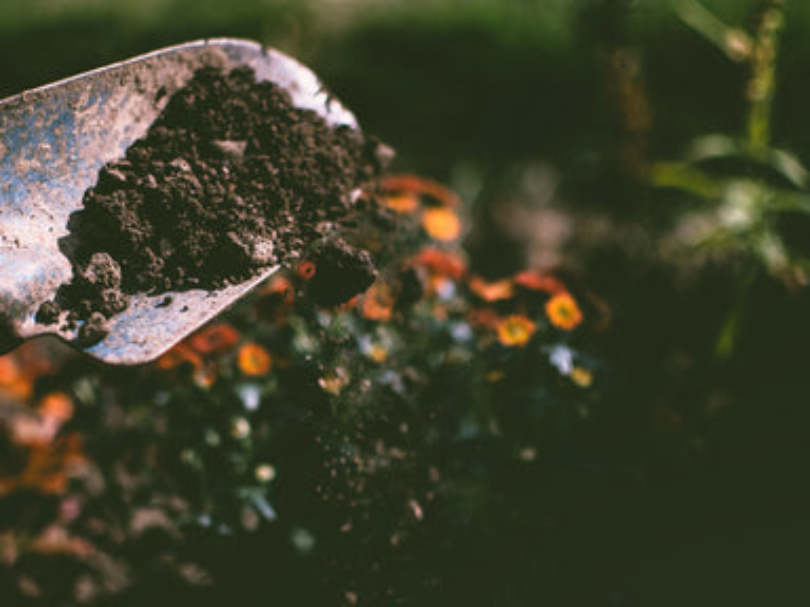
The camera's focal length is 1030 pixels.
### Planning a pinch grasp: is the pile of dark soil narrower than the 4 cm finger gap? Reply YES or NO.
NO

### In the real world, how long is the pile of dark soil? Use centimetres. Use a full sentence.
In the real world, the longest dimension of the pile of dark soil is about 15.5 cm.

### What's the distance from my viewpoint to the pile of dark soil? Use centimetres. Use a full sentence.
Along the camera's viewing axis, the pile of dark soil is 43.5 cm out.

